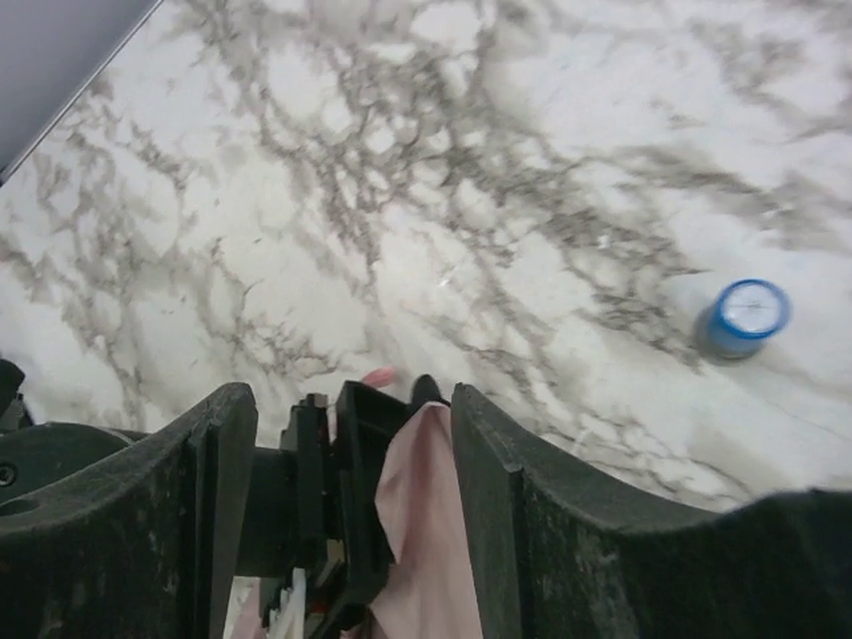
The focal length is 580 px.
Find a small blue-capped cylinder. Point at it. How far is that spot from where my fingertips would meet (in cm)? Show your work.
Where the fingertips would meet: at (350, 396), depth ≈ 14.9 cm
Small blue-capped cylinder: at (750, 313), depth ≈ 25.1 cm
Forward = object depth - fingertip depth = 25.1 - 14.9 = 10.2 cm
Right of the fingertips ≈ 17.1 cm
Down from the fingertips ≈ -2.3 cm
Straight-line distance = √(forward² + right² + down²) = √(10.2² + 17.1² + (-2.3)²) = 20.0 cm
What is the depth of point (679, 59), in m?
0.35
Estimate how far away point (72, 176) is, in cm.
52.9
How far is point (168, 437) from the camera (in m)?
0.10
